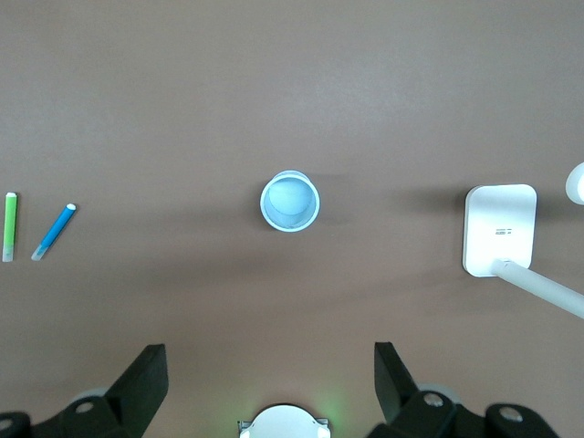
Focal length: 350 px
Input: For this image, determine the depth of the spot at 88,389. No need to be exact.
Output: 0.72 m
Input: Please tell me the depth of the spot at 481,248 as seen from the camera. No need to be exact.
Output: 0.64 m
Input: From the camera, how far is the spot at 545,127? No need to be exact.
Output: 0.61 m
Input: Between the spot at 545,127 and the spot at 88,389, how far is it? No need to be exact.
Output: 1.01 m
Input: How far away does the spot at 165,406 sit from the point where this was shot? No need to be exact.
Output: 0.73 m
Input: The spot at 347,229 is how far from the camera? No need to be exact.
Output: 0.65 m
